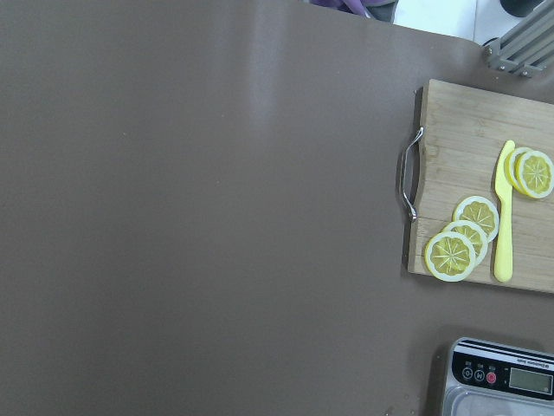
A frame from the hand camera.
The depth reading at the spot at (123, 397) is 41.6 centimeters.
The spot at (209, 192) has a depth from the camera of 45.6 centimeters.
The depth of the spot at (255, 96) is 47.8 centimeters.
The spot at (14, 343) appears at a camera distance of 40.9 centimeters.
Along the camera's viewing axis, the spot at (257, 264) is 45.3 centimeters out.
